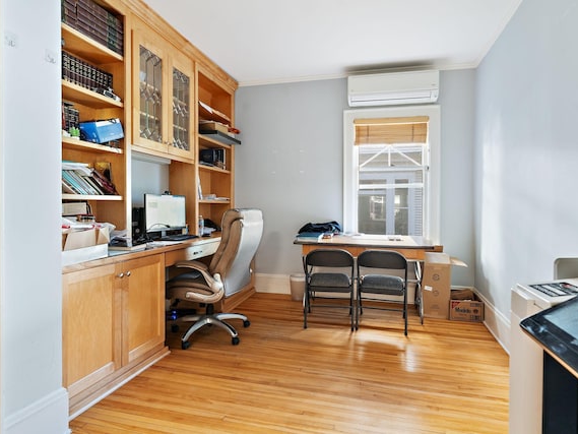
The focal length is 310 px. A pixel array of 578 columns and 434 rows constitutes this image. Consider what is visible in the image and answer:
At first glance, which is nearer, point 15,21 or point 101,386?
point 15,21

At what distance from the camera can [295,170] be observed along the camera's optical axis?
3871mm

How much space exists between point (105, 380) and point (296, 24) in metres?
2.92

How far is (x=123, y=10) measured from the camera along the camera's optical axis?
229 centimetres

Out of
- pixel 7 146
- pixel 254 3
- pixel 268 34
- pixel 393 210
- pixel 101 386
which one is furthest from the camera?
pixel 393 210

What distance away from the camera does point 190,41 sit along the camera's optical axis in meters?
2.98

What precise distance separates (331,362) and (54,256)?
182cm

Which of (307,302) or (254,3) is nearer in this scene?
(254,3)

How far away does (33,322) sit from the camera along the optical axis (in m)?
1.47

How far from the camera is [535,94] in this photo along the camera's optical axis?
1.96m

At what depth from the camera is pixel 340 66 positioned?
11.3 ft

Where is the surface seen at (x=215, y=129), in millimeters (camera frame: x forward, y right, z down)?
(3381, -778, -934)

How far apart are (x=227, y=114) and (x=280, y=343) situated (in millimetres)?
2791

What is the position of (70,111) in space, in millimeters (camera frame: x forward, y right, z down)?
(2090, -1418, -687)

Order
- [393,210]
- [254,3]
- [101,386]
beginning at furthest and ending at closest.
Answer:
[393,210]
[254,3]
[101,386]

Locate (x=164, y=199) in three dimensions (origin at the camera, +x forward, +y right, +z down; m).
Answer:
(2.82, -1.10, -0.15)

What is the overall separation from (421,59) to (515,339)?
3.06 metres

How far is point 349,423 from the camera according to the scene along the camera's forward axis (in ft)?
5.28

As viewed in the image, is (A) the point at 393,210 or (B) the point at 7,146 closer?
(B) the point at 7,146

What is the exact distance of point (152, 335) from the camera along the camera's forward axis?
7.52 ft

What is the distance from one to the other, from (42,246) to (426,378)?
90.7 inches

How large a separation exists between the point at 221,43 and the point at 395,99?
189 cm

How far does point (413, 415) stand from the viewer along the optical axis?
5.44ft
